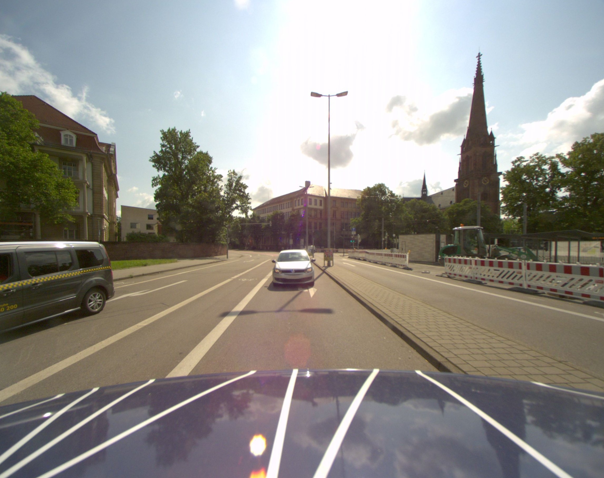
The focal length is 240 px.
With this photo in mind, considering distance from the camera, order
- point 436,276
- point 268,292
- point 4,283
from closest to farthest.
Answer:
1. point 4,283
2. point 268,292
3. point 436,276

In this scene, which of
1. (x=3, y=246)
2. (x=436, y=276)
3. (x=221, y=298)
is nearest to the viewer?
(x=221, y=298)

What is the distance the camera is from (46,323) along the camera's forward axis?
15.1 feet

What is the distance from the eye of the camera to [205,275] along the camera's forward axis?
1480 centimetres

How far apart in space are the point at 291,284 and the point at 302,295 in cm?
73

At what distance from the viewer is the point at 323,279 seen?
12.1 m

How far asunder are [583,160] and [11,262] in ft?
218

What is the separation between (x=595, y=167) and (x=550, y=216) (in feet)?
29.4

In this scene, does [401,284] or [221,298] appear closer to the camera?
[221,298]

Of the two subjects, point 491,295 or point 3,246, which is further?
point 3,246

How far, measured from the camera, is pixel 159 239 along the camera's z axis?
3124cm

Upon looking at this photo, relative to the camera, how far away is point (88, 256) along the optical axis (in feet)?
19.1

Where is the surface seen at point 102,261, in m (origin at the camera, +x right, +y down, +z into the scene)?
(-5.21, 0.58, 6.10)

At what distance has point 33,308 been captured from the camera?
4.35 m

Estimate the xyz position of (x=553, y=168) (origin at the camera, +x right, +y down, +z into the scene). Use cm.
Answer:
(4905, -1372, 4867)

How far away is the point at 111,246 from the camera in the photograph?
2640 centimetres

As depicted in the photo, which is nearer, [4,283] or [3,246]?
[4,283]

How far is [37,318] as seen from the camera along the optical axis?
4404mm

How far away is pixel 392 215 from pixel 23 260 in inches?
3048

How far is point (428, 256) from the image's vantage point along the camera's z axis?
78.9ft

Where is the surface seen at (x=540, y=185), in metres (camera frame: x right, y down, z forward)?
(48.69, -10.69, 50.60)

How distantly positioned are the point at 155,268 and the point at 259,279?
1122 cm

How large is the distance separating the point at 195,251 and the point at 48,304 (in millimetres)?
33172
